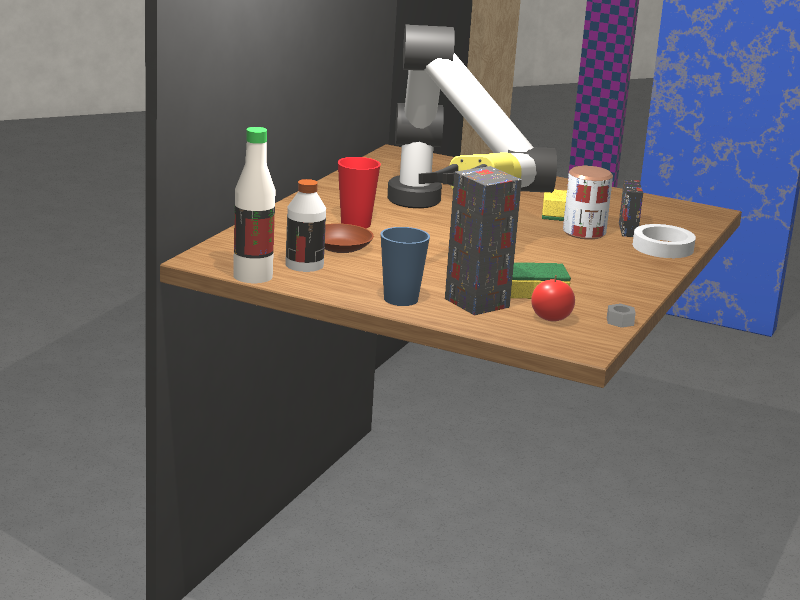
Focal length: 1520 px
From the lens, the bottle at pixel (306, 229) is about 233 cm away.
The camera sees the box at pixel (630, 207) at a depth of 258 cm.
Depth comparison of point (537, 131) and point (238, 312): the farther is point (537, 131).
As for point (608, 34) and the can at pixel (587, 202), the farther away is point (608, 34).
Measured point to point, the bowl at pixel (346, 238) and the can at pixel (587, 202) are 41 cm apart.
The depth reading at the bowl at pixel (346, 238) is 249 cm.
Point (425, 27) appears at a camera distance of 248 cm.
